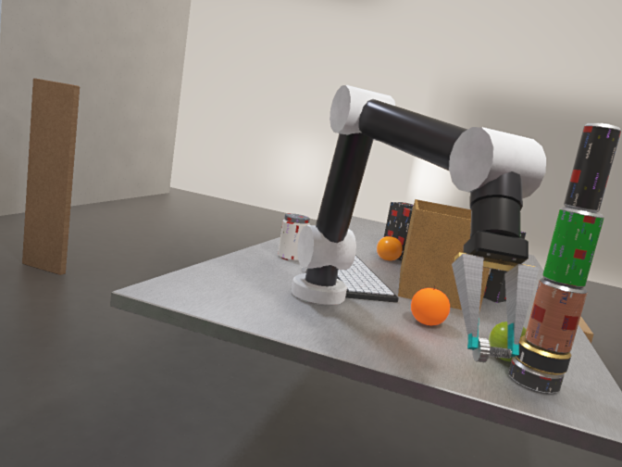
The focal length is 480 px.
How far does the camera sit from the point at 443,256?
112.2 cm

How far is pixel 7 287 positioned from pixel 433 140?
243.3 cm

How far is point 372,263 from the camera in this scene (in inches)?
57.50

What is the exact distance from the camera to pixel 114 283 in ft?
8.937

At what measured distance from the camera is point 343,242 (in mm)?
1014

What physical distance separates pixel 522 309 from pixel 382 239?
948 millimetres

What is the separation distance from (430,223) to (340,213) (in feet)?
0.870

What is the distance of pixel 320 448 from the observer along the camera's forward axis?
1.539 metres

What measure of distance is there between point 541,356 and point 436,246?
16.68 inches

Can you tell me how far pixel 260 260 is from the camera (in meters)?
1.284

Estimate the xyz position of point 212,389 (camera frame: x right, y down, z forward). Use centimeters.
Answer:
(-36.3, 57.8, 179.9)

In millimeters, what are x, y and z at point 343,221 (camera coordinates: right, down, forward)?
(69, -24, 990)

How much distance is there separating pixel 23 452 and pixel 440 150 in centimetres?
137.1

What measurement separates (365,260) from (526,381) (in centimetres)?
76.4

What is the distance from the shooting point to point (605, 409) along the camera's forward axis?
730 millimetres

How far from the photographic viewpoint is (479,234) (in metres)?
0.598

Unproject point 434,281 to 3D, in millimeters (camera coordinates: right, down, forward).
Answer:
(300, 116, 1136)

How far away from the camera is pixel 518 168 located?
2.072 ft
